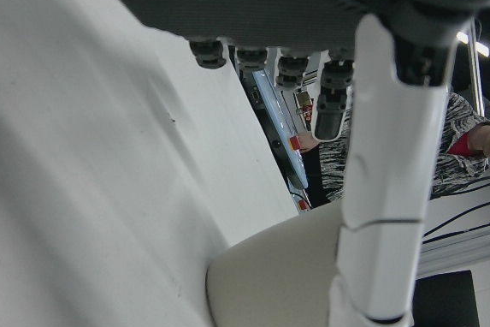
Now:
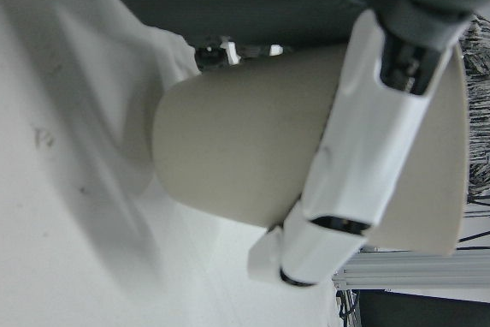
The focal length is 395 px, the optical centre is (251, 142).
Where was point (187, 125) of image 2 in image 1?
[264, 300]
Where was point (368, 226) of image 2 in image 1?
on the gripper
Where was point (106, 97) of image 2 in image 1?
[197, 283]
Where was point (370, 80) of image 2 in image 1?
moved
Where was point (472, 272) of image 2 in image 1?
[446, 258]
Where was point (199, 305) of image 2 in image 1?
out of view
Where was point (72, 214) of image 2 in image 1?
out of view
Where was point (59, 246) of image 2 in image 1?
out of view
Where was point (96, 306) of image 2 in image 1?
out of view
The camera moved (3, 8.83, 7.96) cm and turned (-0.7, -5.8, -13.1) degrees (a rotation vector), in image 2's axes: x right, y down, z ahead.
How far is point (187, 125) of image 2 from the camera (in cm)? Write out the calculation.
Match in image 1: (264, 300)
Lens distortion: small
Corrected for the turn = (264, 300) rotated by (0.7, 5.8, 13.1) degrees = (268, 298)
Disparity in y = 298 − 125 = 173 px
Pixels from centre = 298 − 142 = 156 px
Depth = (focal length × move down − pixels from centre × move ahead) / disparity = (395 × 8.83 − 156 × 7.96) / 173 = (3487.85 − 1241.76) / 173 = 2246.09 / 173 = 13.0 cm
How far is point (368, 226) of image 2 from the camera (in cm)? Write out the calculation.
Match in image 1: it moves with the camera, so can't triangulate
Depth ≈ 8.5 cm
